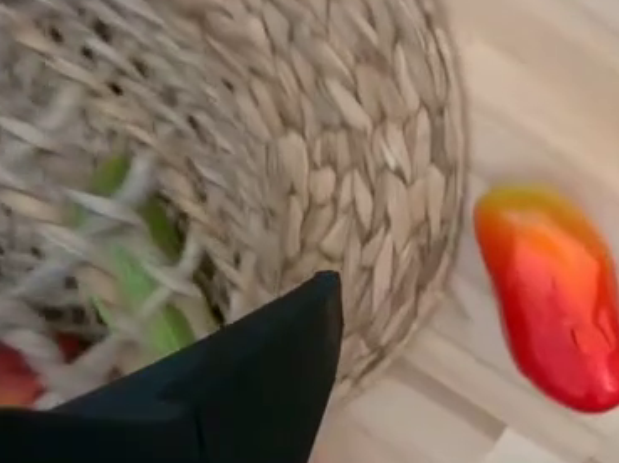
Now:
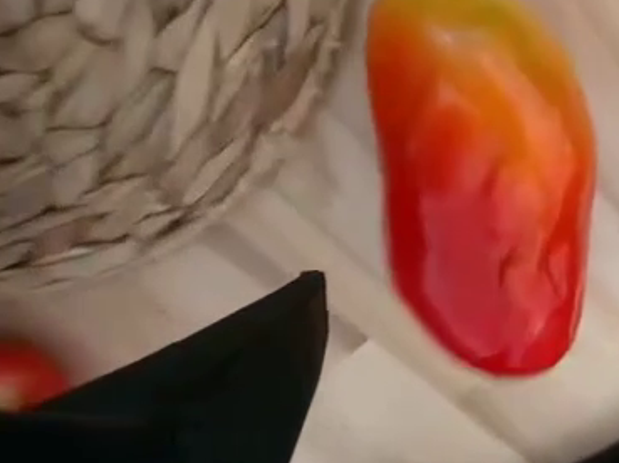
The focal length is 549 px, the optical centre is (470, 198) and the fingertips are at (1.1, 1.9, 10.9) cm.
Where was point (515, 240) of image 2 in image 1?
[576, 314]
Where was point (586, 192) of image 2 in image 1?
[610, 279]
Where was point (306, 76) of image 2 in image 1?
[442, 254]
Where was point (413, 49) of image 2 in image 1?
[499, 226]
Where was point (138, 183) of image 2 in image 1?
[354, 337]
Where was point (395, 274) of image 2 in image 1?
[515, 358]
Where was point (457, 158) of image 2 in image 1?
[536, 276]
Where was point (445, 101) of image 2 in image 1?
[522, 250]
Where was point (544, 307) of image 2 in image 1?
[603, 353]
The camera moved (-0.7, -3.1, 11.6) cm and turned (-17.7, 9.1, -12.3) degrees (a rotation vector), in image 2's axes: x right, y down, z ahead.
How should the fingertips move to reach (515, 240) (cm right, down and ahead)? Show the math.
Match in image 1: (576, 314)
Lens distortion: small
Without the rotation = (576, 314) rotated by (17.7, -9.1, 12.3) degrees = (478, 153)
Disparity in y = 153 - 240 = -87 px
Pixels from centre = 153 - 198 = -45 px
Depth = (focal length * move down - pixels from centre * move ahead) / disparity = (549 * (-3.1) - (-45) * 11.6) / (-87) = (-1701.9 - (-522)) / (-87) = -1179.9 / (-87) = 13.6 cm
Right of the camera = (x - centre x) * depth / focal length = (515 - 470) * 13.6 / 549 = 1.1 cm
Down from the camera = (y - centre y) * depth / focal length = (240 - 198) * 13.6 / 549 = 1.0 cm
Offset = (right, down, depth) - fingertips = (1.1, 1.0, 13.6) - (1.1, 1.9, 10.9) = (0.0, -0.9, 2.7) cm
Between the fingers? no
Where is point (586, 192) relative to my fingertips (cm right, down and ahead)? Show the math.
Match in image 1: (610, 279)
Lens distortion: small
Without the rotation = (610, 279) rotated by (17.7, -9.1, 12.3) degrees = (518, 127)
Disparity in x = 518 - 586 = -68 px
Pixels from centre = 518 - 470 = 48 px
Depth = (focal length * move right - pixels from centre * move ahead) / disparity = (549 * (-0.7) - 48 * 11.6) / (-68) = (-384.3 - 556.8) / (-68) = -941.1 / (-68) = 13.8 cm
Right of the camera = (x - centre x) * depth / focal length = (586 - 470) * 13.8 / 549 = 2.9 cm
Down from the camera = (y - centre y) * depth / focal length = (192 - 198) * 13.8 / 549 = -0.2 cm
Offset = (right, down, depth) - fingertips = (2.9, -0.2, 13.8) - (1.1, 1.9, 10.9) = (1.8, -2.1, 2.9) cm
Between the fingers? no
